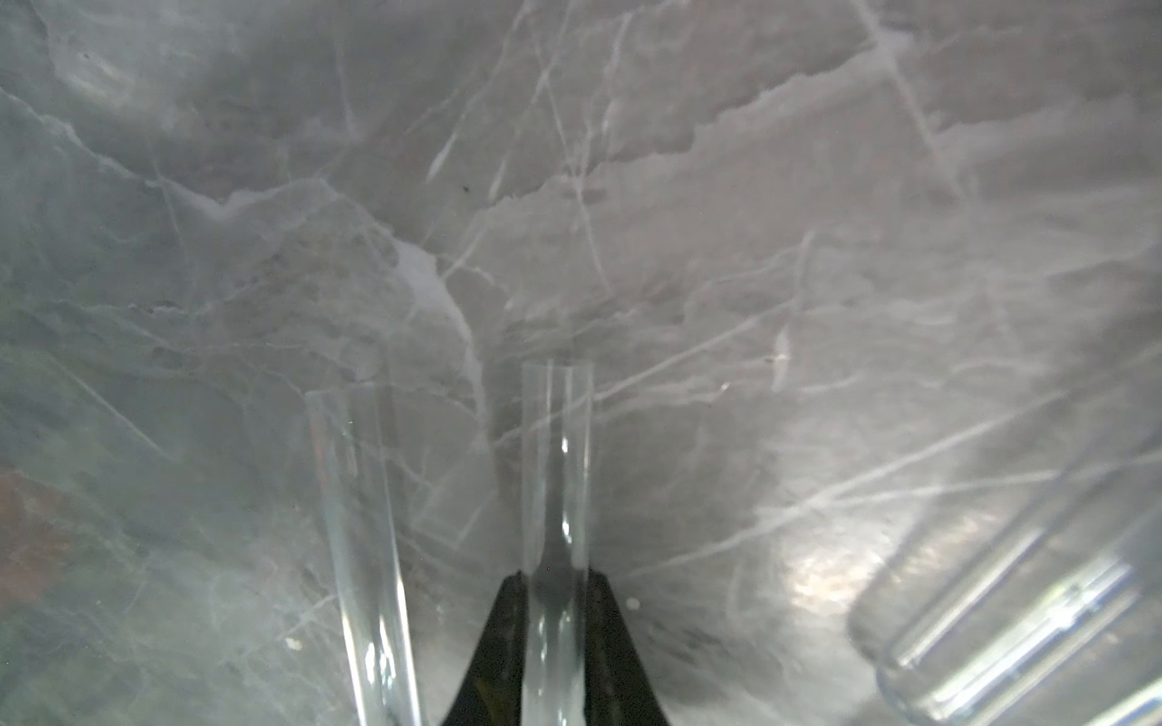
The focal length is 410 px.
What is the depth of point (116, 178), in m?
0.122
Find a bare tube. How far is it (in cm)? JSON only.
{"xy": [558, 384], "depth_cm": 9.1}
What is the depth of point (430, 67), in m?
0.092
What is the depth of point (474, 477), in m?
0.099
